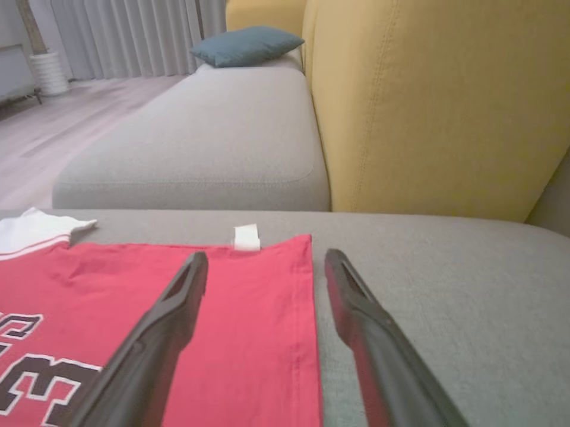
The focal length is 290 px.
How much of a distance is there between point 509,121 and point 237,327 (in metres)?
0.42

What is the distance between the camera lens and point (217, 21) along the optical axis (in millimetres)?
3145

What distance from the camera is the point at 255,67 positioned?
1392 millimetres

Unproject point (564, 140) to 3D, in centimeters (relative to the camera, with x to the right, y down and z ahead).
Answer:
(37.3, -9.7, 41.2)

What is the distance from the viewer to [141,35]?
3.18 m

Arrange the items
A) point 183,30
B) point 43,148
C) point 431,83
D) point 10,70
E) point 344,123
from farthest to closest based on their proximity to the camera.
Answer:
1. point 183,30
2. point 10,70
3. point 43,148
4. point 344,123
5. point 431,83

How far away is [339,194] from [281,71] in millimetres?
965

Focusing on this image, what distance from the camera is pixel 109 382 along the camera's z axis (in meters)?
0.06

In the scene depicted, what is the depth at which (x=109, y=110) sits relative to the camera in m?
2.23

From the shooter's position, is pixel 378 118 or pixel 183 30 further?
pixel 183 30

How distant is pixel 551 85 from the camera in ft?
1.22

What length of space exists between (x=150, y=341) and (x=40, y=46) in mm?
3838

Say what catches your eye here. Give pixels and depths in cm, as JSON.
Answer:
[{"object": "hem", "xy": [301, 309], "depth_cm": 22.6}]

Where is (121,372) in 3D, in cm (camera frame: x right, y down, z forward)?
(-3.6, 3.5, 5.9)

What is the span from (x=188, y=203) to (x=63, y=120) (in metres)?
2.20

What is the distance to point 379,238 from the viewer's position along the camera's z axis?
1.083ft

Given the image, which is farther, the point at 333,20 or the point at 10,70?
the point at 10,70

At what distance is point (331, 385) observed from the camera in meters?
0.18
